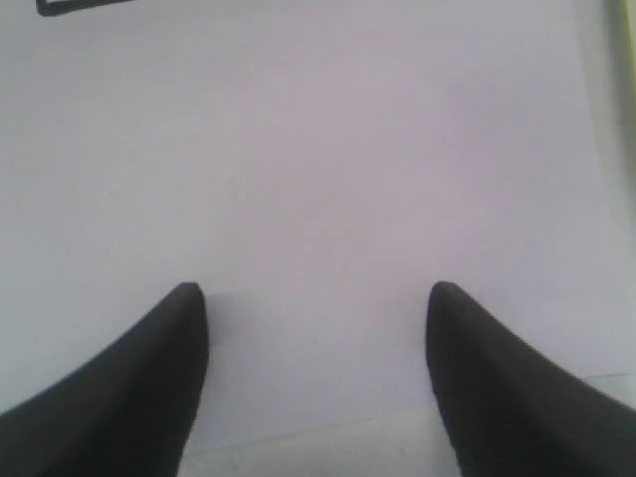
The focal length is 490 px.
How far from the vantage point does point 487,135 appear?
0.14 metres

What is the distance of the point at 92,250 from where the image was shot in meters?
0.14

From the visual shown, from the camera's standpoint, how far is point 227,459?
13.5 cm

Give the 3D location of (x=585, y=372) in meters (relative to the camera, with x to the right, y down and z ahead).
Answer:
(0.072, 0.036, 0.137)

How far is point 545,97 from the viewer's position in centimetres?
14.3

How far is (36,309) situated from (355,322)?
0.09m

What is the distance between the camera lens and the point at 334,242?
0.457 ft

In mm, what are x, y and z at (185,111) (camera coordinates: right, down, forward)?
(-38, -37, 141)

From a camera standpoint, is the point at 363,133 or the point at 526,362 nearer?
the point at 526,362

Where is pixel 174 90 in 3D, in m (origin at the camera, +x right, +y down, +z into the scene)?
(-0.041, -0.043, 0.142)

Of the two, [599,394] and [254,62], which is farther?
[254,62]

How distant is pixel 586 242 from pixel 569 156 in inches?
0.97

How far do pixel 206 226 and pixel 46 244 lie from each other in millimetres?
44

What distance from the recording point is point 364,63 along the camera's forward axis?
0.14m

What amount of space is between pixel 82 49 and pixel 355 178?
0.09 m

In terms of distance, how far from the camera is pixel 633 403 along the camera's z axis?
0.14 metres

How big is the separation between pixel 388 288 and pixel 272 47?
0.08 metres

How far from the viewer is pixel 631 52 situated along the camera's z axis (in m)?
0.14

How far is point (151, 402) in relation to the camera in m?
0.09

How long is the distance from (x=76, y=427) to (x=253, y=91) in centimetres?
10.2

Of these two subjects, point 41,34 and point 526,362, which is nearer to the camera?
point 526,362
